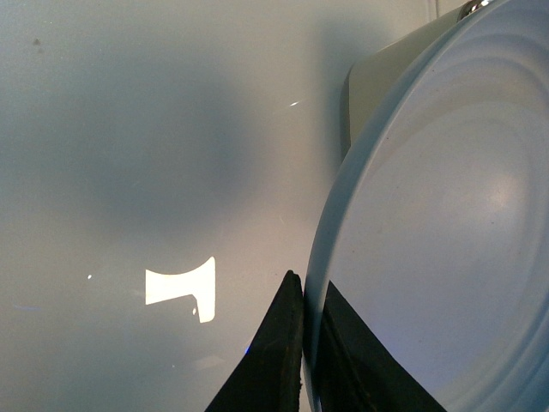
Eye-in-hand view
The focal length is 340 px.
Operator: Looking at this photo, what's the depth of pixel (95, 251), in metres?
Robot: I'd estimate 0.313 metres.
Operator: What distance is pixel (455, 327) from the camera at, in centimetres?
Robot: About 15.8 centimetres from the camera.
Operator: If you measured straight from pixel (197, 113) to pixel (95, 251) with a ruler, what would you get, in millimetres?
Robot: Estimated: 172 millimetres.
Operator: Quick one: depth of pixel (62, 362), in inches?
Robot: Its depth is about 11.7 inches.
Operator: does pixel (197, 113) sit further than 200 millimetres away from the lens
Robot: Yes.
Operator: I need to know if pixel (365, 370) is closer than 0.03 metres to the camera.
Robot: No.
